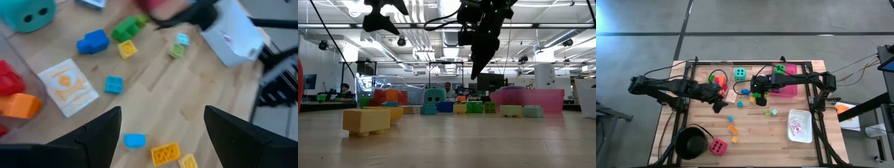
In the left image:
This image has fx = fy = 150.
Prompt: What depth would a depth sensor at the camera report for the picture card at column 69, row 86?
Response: around 0.271 meters

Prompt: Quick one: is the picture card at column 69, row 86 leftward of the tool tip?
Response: yep

